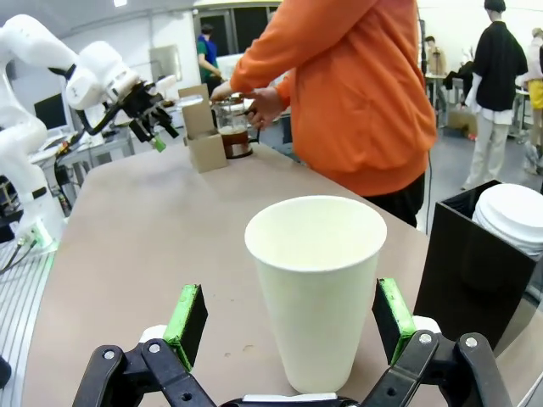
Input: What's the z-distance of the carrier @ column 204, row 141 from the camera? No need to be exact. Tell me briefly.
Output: The carrier @ column 204, row 141 sits about 78 cm away.
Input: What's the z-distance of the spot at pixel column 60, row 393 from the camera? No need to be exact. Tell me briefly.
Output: The spot at pixel column 60, row 393 sits about 24 cm away.
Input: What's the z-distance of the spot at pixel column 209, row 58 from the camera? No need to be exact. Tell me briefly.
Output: The spot at pixel column 209, row 58 sits about 414 cm away.
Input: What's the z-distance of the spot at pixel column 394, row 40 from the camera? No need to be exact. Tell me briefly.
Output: The spot at pixel column 394, row 40 sits about 51 cm away.
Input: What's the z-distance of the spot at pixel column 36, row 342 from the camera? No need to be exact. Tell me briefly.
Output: The spot at pixel column 36, row 342 sits about 31 cm away.
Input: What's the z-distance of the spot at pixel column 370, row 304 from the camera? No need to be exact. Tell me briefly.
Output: The spot at pixel column 370, row 304 sits about 34 cm away.
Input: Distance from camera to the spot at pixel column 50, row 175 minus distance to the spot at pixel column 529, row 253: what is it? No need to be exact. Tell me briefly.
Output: That's about 194 cm.
